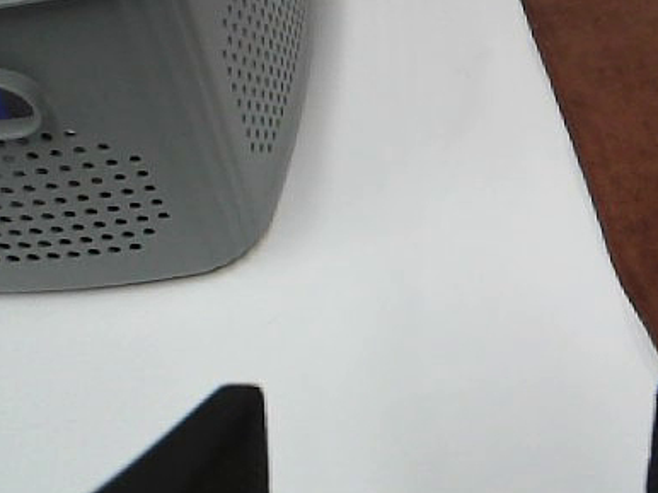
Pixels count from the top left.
What's the approach distance from the fingertips to the basket at pixel [120, 121] (centimeters)? around 25.8 cm
how much left or right till im lined up with the basket at pixel [120, 121]
[centimeters] left: 14.2 cm
